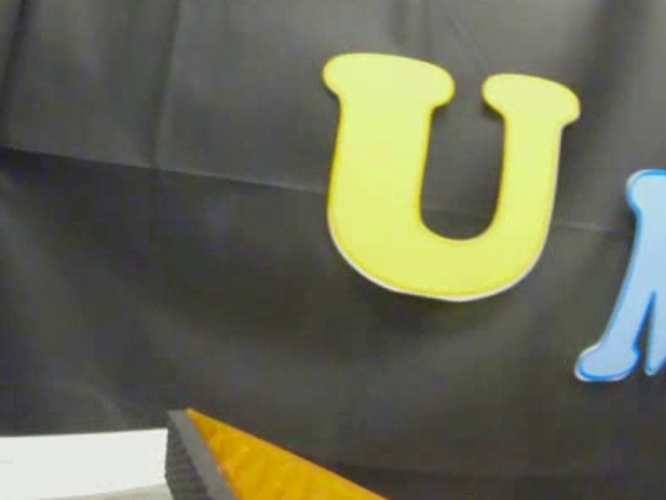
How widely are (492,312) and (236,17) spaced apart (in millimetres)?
592

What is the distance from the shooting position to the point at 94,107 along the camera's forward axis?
729mm

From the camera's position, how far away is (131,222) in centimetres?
74.8

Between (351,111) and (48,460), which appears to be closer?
(48,460)

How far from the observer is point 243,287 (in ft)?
2.479

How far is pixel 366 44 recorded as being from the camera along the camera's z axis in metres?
0.721

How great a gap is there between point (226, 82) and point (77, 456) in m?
0.631

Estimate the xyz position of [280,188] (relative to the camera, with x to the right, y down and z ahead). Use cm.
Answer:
(-7.2, -9.3, 73.9)

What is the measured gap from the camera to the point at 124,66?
0.723 m

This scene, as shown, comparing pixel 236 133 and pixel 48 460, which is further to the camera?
pixel 236 133

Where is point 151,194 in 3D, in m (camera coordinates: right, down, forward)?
(-0.261, -0.092, 0.743)

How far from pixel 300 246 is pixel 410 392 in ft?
0.949

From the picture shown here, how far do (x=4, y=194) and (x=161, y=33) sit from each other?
396 millimetres

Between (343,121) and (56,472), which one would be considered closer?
(56,472)

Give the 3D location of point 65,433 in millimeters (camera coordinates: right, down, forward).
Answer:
(-410, 364, 787)

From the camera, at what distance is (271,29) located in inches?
28.28

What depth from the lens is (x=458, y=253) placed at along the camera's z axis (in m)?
0.746

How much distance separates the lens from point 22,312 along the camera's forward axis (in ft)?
2.518

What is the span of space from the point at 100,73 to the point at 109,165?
0.540 feet

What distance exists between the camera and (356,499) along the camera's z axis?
11.2cm

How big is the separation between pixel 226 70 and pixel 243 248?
0.935 ft
